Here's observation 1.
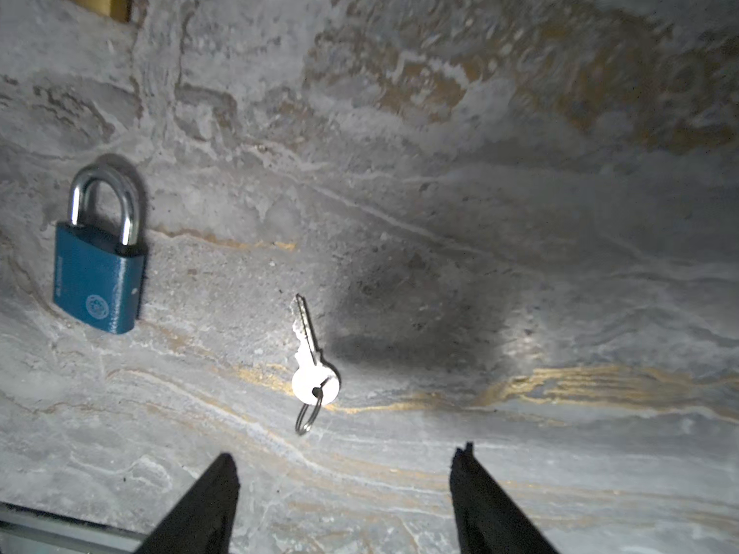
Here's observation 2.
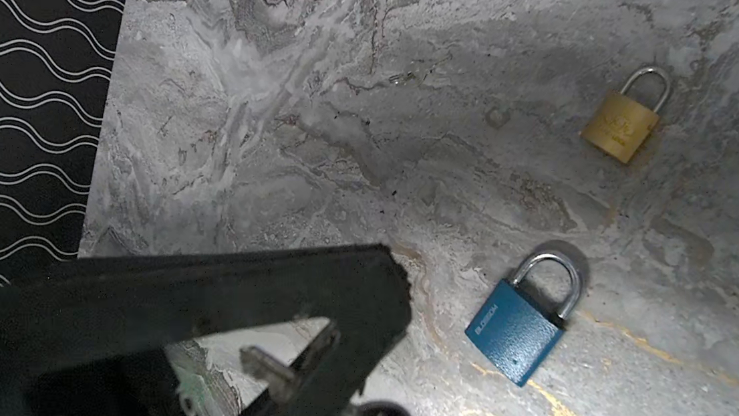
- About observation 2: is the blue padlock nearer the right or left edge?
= right
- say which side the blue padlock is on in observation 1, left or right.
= left
